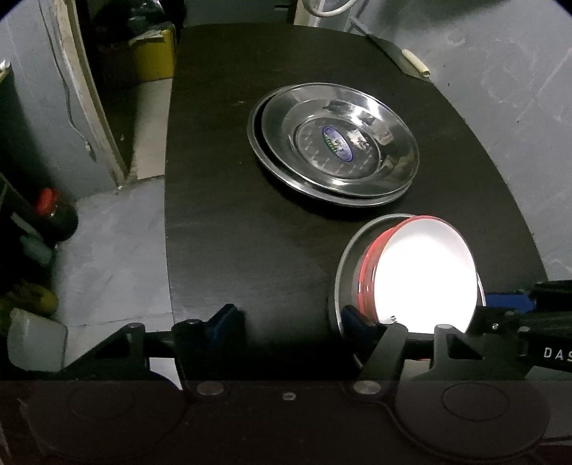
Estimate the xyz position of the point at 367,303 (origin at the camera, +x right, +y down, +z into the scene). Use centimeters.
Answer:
(4.2, 3.2, 13.5)

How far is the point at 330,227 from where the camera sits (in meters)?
0.224

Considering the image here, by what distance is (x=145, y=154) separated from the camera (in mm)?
1115

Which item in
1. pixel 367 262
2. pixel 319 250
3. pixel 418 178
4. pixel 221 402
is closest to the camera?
pixel 221 402

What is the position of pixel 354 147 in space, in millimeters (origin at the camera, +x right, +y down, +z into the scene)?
(69, -100, 260)

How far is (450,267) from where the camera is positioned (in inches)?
6.11

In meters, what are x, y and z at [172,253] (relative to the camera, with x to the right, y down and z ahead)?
(-0.089, 0.008, 0.192)

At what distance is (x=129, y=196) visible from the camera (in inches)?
40.10

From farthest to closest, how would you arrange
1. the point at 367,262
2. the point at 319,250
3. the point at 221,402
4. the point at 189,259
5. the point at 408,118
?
1. the point at 408,118
2. the point at 319,250
3. the point at 189,259
4. the point at 367,262
5. the point at 221,402

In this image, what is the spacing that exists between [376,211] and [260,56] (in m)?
0.301

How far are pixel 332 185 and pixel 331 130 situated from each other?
0.303ft

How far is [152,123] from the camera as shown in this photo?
3.941 feet

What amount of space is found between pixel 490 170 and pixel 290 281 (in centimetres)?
37.7

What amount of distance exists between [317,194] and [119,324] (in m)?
0.937

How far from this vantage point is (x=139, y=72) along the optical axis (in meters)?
1.233

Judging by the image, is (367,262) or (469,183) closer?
(367,262)

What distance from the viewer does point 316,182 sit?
0.673 ft

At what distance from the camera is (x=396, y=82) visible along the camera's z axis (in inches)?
14.86

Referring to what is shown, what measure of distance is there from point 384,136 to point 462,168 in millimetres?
148

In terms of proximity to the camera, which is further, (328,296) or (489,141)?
(489,141)

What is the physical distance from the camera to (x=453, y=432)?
0.118 feet

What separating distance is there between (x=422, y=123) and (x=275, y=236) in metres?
0.296

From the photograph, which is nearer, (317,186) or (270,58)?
(317,186)
